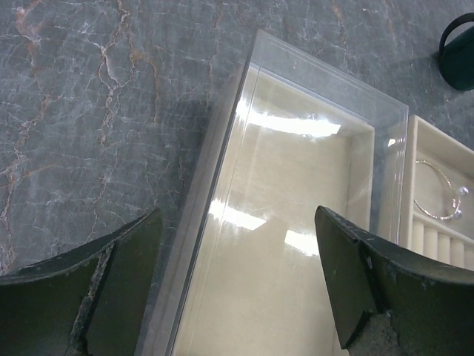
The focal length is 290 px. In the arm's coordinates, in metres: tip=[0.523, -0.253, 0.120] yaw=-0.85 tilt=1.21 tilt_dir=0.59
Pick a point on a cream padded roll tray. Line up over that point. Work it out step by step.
Cream padded roll tray: pixel (301, 140)
Where the gripper would land: (211, 230)
Offset right in the picture ≈ 0.080 m
Offset up in the picture ≈ 0.081 m
Picture right, in the arm's axes = (cos(yaw), sin(yaw)) = (cos(-0.85), sin(-0.85)) = (0.660, -0.751)
Picture up, in the arm's axes = (-sin(yaw), cos(yaw)) = (0.751, 0.660)
Move = offset right * picture right + offset up * picture up = 0.080 * (0.660, -0.751) + 0.081 * (0.751, 0.660) = (0.114, -0.007) m
Target = tip + move = (0.523, -0.253) + (0.114, -0.007) = (0.637, -0.260) m
Distance to move = sqrt(0.114^2 + (-0.007)^2) = 0.114 m
Lined up before the move (within 0.02 m)? 0.114 >= 0.02, so no
